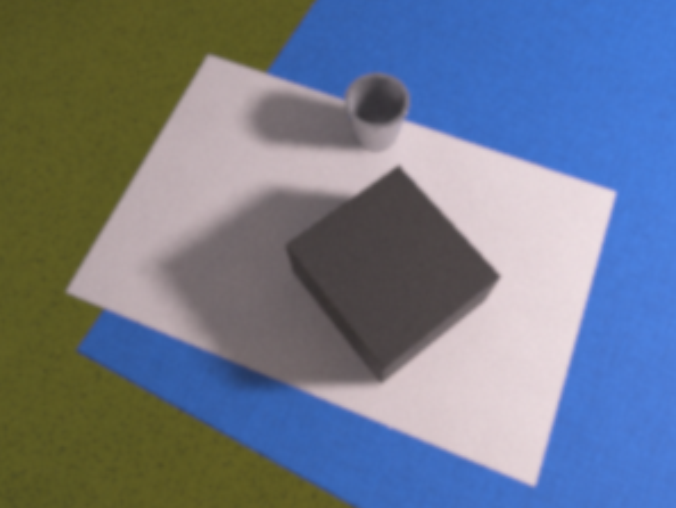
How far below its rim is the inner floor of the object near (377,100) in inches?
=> 2 inches.
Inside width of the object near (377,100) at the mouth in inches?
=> 2 inches.
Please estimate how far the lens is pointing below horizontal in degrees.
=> 69°.
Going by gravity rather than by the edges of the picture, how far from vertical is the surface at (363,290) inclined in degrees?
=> 90°.
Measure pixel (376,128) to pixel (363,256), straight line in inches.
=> 5 inches.
